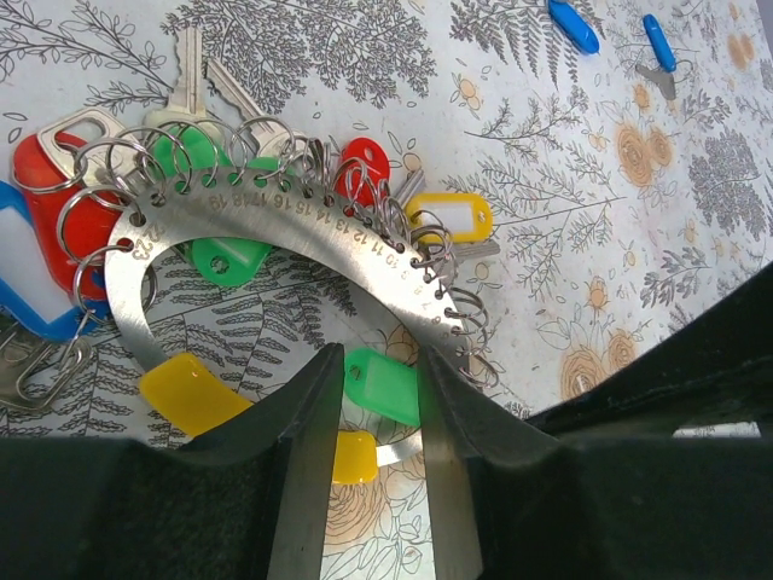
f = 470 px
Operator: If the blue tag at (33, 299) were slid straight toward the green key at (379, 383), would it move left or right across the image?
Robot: Right
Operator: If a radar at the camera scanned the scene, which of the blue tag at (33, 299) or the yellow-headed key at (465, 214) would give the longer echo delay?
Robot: The yellow-headed key
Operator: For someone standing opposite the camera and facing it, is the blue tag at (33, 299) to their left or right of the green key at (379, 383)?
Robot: Right
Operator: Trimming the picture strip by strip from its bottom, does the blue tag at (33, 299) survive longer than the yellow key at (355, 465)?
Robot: Yes
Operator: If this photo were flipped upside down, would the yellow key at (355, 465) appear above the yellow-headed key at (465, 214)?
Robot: Yes
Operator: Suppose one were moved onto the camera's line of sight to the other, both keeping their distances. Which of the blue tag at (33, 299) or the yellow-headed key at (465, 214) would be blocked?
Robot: The yellow-headed key
